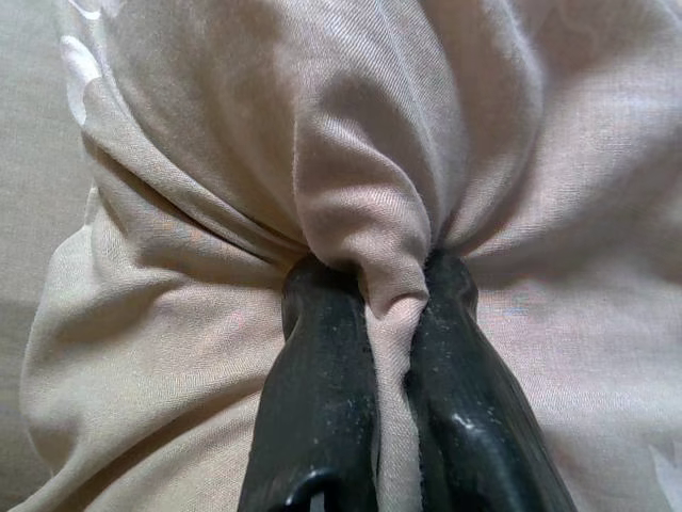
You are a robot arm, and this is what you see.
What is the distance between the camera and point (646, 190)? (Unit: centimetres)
8.5 cm
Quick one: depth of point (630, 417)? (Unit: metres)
0.084 m
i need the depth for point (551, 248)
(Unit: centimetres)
9.0 cm
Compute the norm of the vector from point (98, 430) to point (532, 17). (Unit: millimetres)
117 mm
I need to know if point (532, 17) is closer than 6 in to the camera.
yes
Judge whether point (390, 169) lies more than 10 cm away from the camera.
no
